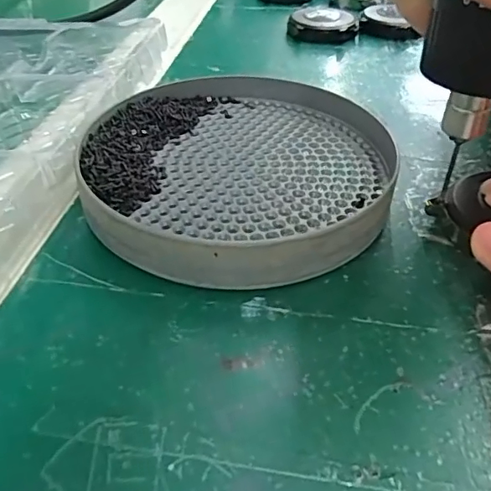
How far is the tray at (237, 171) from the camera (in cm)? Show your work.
Edge pixels: (77, 181), (396, 181)
True span: about 12.0 cm
Apparent span = 396 - 77 = 319 px
Focal length: about 510 px
Distance = focal length * true span / apparent span = 510 * 12.0 / 319 = 19.2 cm
